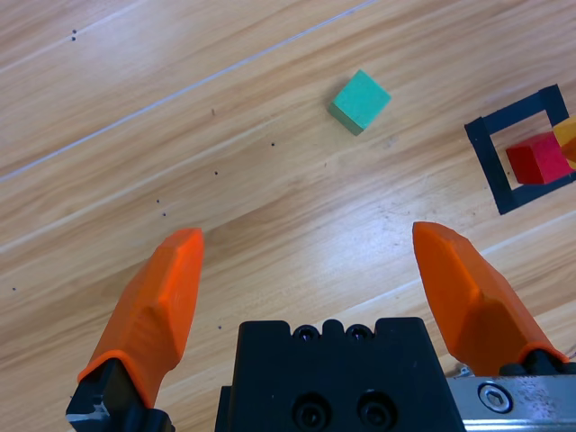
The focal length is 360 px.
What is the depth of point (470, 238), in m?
0.375
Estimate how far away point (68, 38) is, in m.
0.363
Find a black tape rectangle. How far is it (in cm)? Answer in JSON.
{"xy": [482, 147], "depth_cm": 36.7}
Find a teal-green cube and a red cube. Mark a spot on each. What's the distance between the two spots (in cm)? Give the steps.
Teal-green cube: pixel (360, 101), depth ~ 32.6 cm
Red cube: pixel (537, 157), depth ~ 32.5 cm
Gap across the image ~ 17.3 cm
Depth gap = 32.6 - 32.5 = 0.1 cm
Straight-line distance = sqrt(gap across the image**2 + depth gap**2) = sqrt(17.3**2 + 0.1**2) = 17.3 cm
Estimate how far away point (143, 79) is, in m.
0.366
